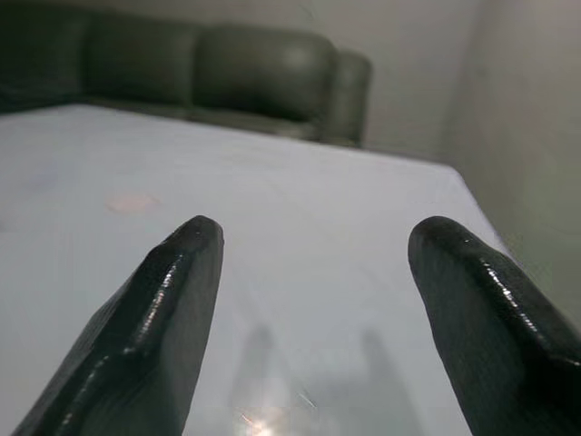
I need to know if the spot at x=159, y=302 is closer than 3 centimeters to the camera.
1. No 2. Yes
1

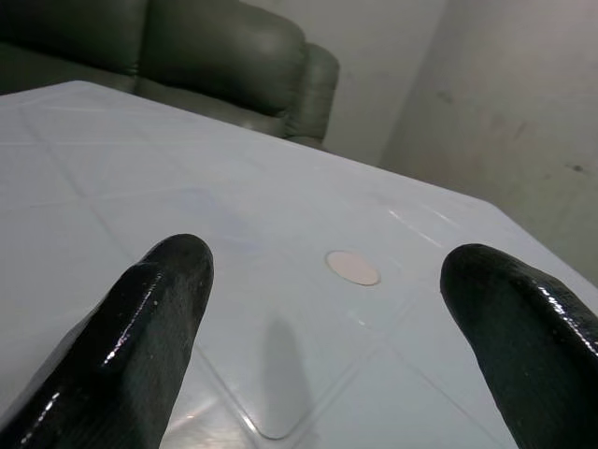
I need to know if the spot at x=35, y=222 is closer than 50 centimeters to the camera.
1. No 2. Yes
2

